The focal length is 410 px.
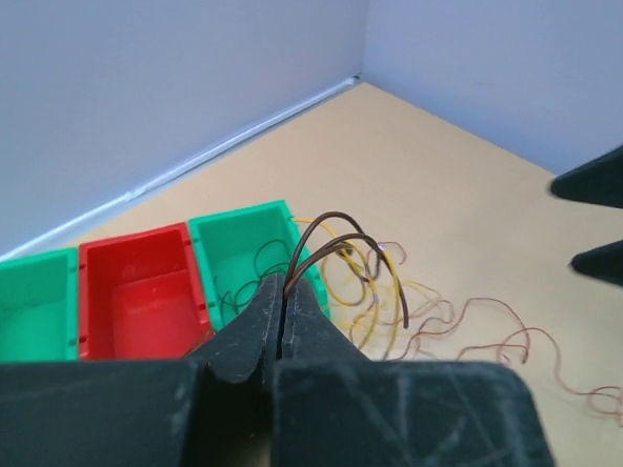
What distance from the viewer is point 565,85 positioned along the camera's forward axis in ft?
2.14

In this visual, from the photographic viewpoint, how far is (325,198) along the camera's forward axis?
0.63 meters

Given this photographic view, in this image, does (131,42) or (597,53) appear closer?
(131,42)

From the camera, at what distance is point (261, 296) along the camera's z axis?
12.0cm

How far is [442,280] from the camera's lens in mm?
536

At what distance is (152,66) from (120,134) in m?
0.10

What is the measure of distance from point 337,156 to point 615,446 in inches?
20.42

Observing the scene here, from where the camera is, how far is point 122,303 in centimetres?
48.7

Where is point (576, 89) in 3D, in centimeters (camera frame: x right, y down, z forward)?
(41.3, -22.4, 64.6)

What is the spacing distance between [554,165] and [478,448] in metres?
0.82

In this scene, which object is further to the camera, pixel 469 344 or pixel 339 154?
pixel 339 154

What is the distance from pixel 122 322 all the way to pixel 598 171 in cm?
47.9

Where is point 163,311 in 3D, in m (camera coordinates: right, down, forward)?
(-0.175, 0.093, 0.482)

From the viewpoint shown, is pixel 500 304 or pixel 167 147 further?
pixel 167 147

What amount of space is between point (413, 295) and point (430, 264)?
5.9cm

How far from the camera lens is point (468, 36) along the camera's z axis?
713mm

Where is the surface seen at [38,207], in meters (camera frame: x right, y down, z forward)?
(-0.360, -0.034, 0.533)

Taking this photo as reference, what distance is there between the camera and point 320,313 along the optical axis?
10.5 centimetres

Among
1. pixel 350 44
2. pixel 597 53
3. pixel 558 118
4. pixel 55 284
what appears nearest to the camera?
pixel 55 284

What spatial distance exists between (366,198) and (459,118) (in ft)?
1.04

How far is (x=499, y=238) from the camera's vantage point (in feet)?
1.93

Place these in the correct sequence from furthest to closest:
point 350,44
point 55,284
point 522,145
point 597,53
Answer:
point 350,44, point 522,145, point 597,53, point 55,284

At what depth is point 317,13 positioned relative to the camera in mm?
710
